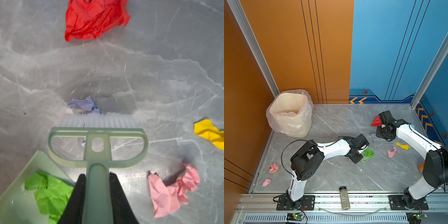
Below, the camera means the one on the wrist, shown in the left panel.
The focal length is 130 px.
estimated depth of the point at (38, 51): 185 mm.
Distance (the point at (38, 51), the table seen at (0, 78)): 78 mm.
viewer distance to the point at (193, 52): 190 mm.
direct distance the point at (12, 71)–the point at (193, 52): 277 mm.
camera-to-table seen at (0, 78) distance: 186 mm.
the point at (12, 71) depth from viewpoint: 186 mm.
